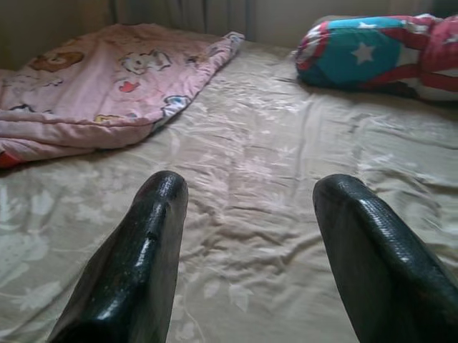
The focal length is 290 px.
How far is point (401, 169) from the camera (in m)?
0.686
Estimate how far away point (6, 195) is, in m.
0.530
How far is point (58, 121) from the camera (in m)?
0.636
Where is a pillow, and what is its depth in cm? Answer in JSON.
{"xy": [396, 55], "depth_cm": 91.8}
